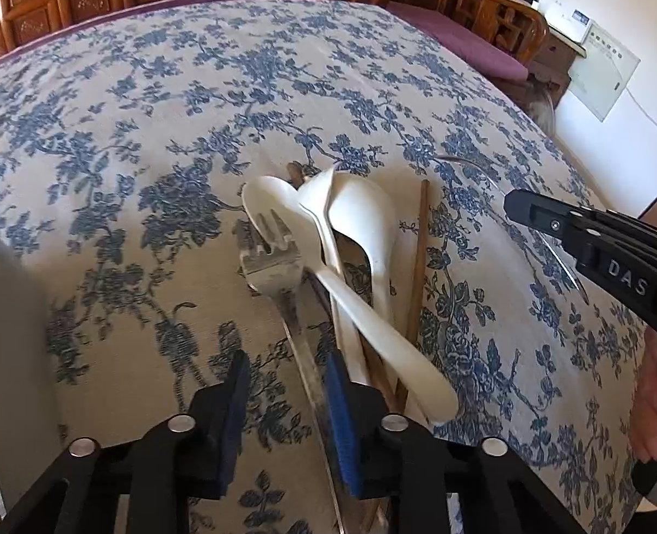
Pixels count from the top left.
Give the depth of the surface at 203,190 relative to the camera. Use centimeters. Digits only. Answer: 18.4
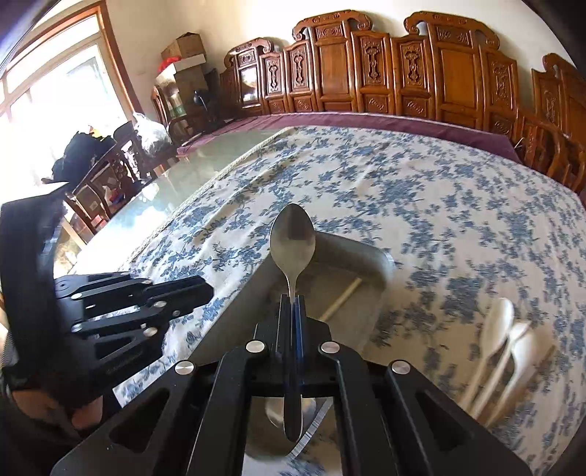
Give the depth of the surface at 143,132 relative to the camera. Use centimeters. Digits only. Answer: 142.8
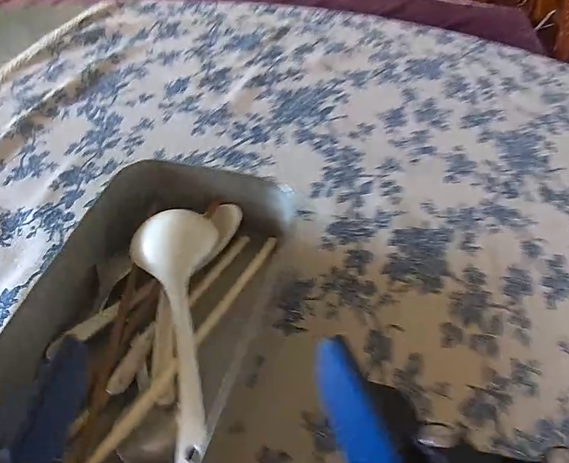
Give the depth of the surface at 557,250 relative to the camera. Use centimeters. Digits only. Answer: 32.6
